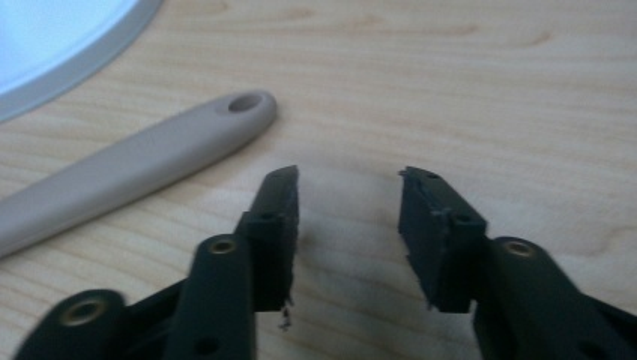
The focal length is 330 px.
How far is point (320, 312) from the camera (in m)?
0.102
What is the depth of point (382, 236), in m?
0.113
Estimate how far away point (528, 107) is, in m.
0.135
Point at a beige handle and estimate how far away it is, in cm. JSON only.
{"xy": [179, 146], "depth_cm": 12.0}
